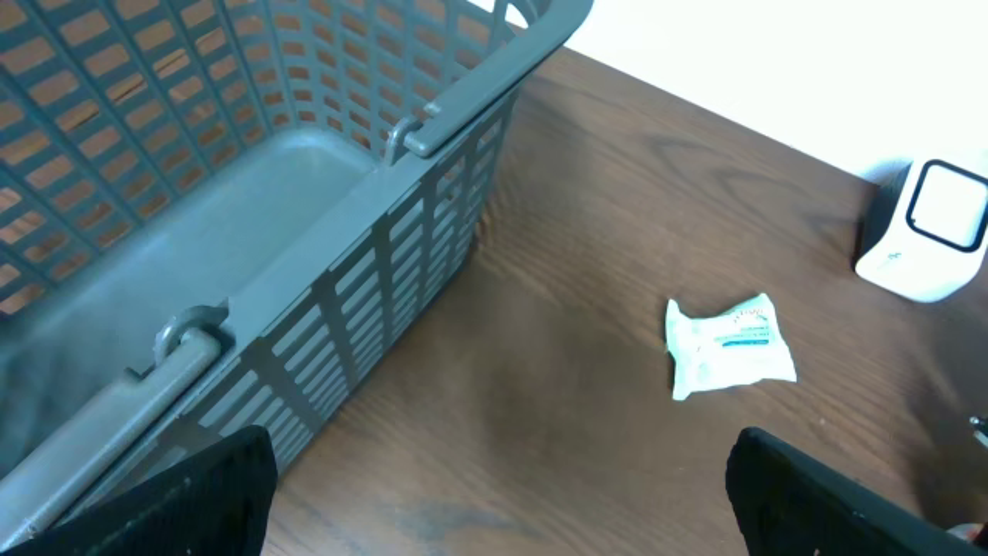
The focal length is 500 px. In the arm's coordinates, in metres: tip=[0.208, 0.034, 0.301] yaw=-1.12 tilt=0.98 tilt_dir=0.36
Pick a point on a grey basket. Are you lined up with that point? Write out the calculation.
Grey basket: pixel (224, 271)
Going straight down, the gripper lands at: (438, 536)
Gap right in the image ~ -0.196 m
Gap up in the image ~ 0.199 m
Image right, in the arm's axes = (cos(yaw), sin(yaw)) = (cos(-1.12), sin(-1.12)) = (0.436, -0.900)
Image up, in the arm's axes = (-sin(yaw), cos(yaw)) = (0.900, 0.436)
Move = gap right * image right + gap up * image up = -0.196 * (0.436, -0.900) + 0.199 * (0.900, 0.436) = (0.094, 0.263) m
Target = tip + move = (0.208, 0.034) + (0.094, 0.263) = (0.302, 0.297) m
Distance to move = sqrt(0.094**2 + 0.263**2) = 0.279 m
Lined up (within 0.02 m)? 0.279 >= 0.02, so no
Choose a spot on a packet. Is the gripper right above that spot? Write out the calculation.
Packet: pixel (729, 348)
Going straight down, the gripper lands at: (438, 536)
Gap right in the image ~ 0.240 m
Gap up in the image ~ 0.146 m
Image right, in the arm's axes = (cos(yaw), sin(yaw)) = (cos(-1.12), sin(-1.12)) = (0.436, -0.900)
Image up, in the arm's axes = (-sin(yaw), cos(yaw)) = (0.900, 0.436)
Move = gap right * image right + gap up * image up = 0.240 * (0.436, -0.900) + 0.146 * (0.900, 0.436) = (0.236, -0.152) m
Target = tip + move = (0.208, 0.034) + (0.236, -0.152) = (0.444, -0.118) m
Distance to move = sqrt(0.236**2 + (-0.152)**2) = 0.281 m
Lined up (within 0.02 m)? 0.281 >= 0.02, so no
